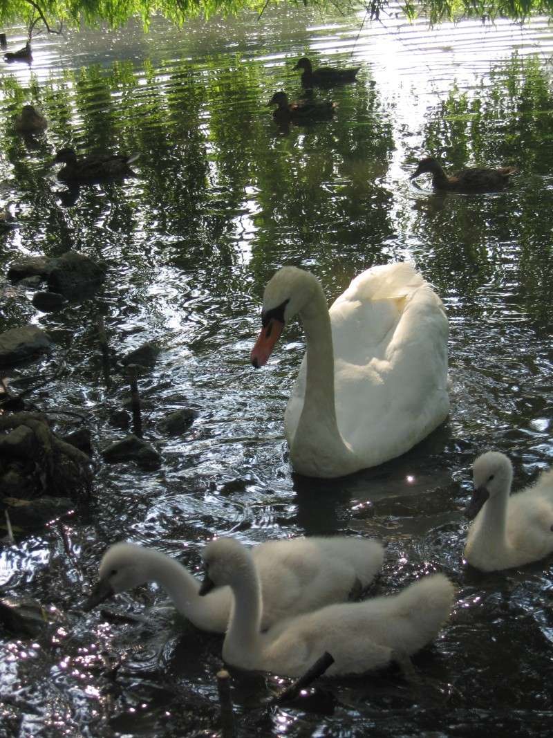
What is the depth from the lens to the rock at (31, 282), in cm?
1040.6
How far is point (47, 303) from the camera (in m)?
9.906
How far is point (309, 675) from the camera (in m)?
4.148
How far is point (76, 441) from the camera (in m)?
6.777
